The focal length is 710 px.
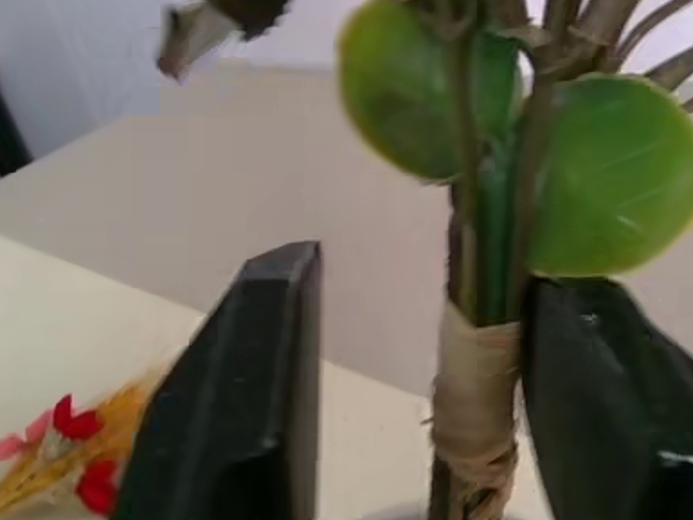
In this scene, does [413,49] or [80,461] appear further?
[80,461]

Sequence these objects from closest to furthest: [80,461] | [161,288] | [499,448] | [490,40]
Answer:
[490,40]
[499,448]
[80,461]
[161,288]

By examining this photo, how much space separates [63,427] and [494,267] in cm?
30.6

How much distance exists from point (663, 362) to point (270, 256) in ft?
0.158

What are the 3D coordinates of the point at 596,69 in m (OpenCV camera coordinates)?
(0.029, -0.022, 0.081)

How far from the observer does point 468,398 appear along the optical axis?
0.317 feet

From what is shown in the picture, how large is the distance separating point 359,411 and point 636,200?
296mm

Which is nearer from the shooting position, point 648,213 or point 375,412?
point 648,213

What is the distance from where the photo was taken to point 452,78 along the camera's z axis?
7.8 centimetres

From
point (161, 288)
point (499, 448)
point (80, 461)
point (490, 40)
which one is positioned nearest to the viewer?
point (490, 40)

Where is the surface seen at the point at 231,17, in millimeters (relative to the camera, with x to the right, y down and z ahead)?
(-15, -32, 91)

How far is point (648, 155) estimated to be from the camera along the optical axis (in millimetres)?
81

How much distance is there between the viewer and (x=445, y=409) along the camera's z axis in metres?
0.100

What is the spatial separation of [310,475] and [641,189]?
0.161ft

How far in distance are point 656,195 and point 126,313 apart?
440 mm

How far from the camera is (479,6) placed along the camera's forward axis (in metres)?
0.075

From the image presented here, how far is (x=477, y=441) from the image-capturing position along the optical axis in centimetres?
9.9

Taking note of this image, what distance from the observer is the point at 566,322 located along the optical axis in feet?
0.267

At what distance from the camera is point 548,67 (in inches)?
3.08

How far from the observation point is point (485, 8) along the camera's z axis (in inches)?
2.98

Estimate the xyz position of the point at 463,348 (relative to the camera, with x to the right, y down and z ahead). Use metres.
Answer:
(0.015, 0.011, 0.094)

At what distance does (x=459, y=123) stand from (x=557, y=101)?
12 mm

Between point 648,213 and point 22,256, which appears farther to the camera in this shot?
point 22,256
